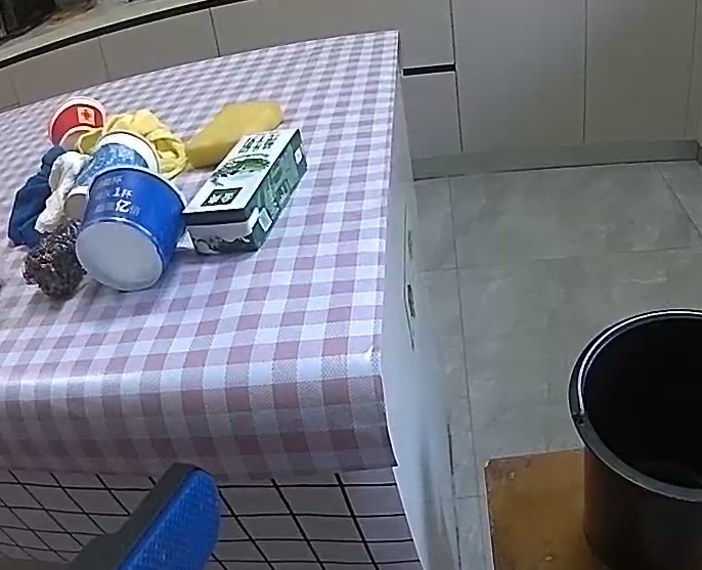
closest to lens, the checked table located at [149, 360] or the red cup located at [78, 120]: The checked table
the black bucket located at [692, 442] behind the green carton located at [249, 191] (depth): 20.2 centimetres
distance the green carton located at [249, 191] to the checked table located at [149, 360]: 14.3 centimetres
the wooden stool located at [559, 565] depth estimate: 65.3 centimetres
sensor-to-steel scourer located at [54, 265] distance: 44.4 centimetres
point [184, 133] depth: 68.1 centimetres
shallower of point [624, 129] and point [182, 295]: Point [182, 295]
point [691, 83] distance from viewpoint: 188.1 centimetres
